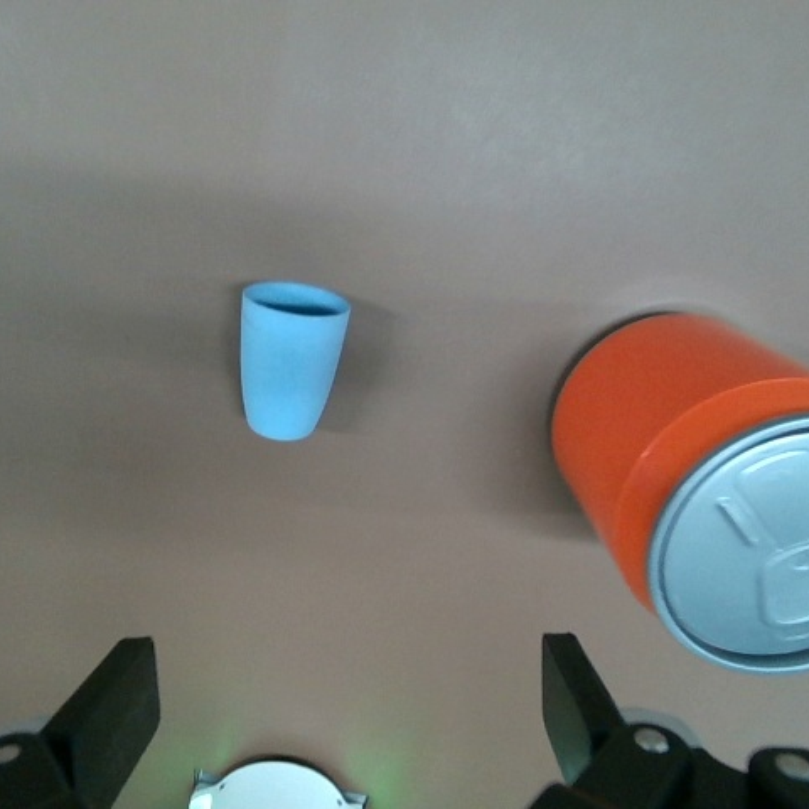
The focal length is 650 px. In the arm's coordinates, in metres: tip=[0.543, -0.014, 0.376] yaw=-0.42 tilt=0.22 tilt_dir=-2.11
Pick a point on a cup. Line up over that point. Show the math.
Cup: pixel (294, 324)
Spot straight below the gripper: (386, 324)
Error right in the image ≈ -0.062 m
Error up in the image ≈ 0.015 m
Image right, in the arm's axes = (cos(yaw), sin(yaw)) = (cos(-0.42), sin(-0.42)) = (0.913, -0.408)
Image up, in the arm's axes = (-sin(yaw), cos(yaw)) = (0.408, 0.913)
Move = error right * image right + error up * image up = -0.062 * (0.913, -0.408) + 0.015 * (0.408, 0.913) = (-0.050, 0.039) m
Goal = tip + move = (0.543, -0.014) + (-0.050, 0.039) = (0.493, 0.025) m
Length of the move = sqrt((-0.050)^2 + 0.039^2) = 0.063 m
Lined up before moving (within 0.02 m)? 0.063 >= 0.02, so no
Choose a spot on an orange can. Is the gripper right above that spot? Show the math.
Orange can: pixel (754, 496)
Spot straight below the gripper: (386, 324)
Error right in the image ≈ 0.203 m
Error up in the image ≈ -0.054 m
Image right, in the arm's axes = (cos(yaw), sin(yaw)) = (cos(-0.42), sin(-0.42)) = (0.913, -0.408)
Image up, in the arm's axes = (-sin(yaw), cos(yaw)) = (0.408, 0.913)
Move = error right * image right + error up * image up = 0.203 * (0.913, -0.408) + (-0.054) * (0.408, 0.913) = (0.163, -0.132) m
Goal = tip + move = (0.543, -0.014) + (0.163, -0.132) = (0.706, -0.146) m
Length of the move = sqrt(0.163^2 + (-0.132)^2) = 0.210 m
Lined up (within 0.02 m)? 0.210 >= 0.02, so no
